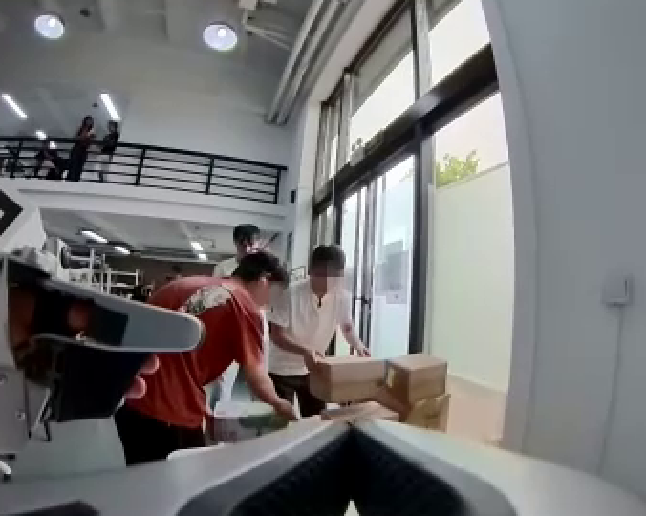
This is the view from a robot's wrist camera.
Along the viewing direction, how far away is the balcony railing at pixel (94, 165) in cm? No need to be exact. 468 cm
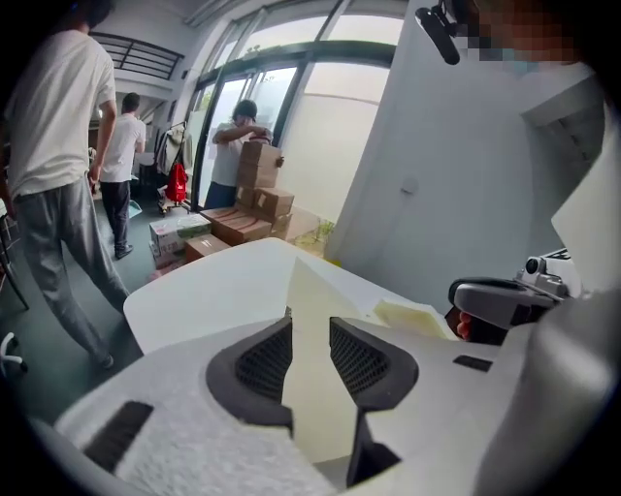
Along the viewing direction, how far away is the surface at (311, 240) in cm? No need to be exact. 159 cm
